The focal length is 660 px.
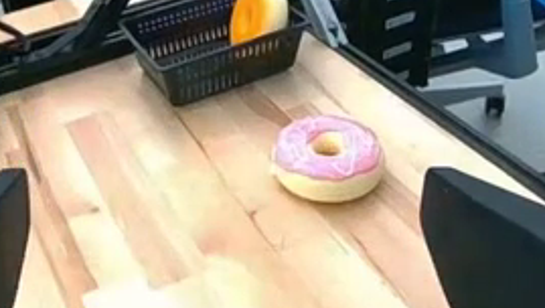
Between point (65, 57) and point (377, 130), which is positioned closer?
point (377, 130)

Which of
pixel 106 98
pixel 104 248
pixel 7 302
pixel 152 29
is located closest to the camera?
pixel 7 302

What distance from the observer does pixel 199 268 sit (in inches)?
17.62

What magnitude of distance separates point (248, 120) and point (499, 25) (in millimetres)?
936

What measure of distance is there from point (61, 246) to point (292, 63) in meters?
0.291

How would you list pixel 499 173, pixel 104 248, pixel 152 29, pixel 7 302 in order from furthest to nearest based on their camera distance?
pixel 152 29
pixel 499 173
pixel 104 248
pixel 7 302

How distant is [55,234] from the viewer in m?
0.468

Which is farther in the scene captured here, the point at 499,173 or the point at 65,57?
the point at 65,57

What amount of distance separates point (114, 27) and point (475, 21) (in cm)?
90.0

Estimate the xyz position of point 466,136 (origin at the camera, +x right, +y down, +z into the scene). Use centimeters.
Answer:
(15.0, -1.5, 54.7)

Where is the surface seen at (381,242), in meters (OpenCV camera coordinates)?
(0.071, 0.058, 0.465)

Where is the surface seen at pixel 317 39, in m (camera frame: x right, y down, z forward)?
(0.043, -0.117, 0.675)

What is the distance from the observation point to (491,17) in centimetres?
134.0

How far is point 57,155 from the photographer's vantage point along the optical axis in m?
0.538

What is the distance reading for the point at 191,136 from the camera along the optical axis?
21.94 inches

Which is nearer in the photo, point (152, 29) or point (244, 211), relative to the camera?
point (244, 211)

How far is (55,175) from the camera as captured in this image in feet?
1.697

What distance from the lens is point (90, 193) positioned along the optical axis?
50.3 cm

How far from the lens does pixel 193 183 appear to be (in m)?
0.512

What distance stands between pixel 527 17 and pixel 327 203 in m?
0.966

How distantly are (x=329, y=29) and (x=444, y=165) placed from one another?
20.8 cm

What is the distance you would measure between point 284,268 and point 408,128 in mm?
179

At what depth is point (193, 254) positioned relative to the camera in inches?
17.99
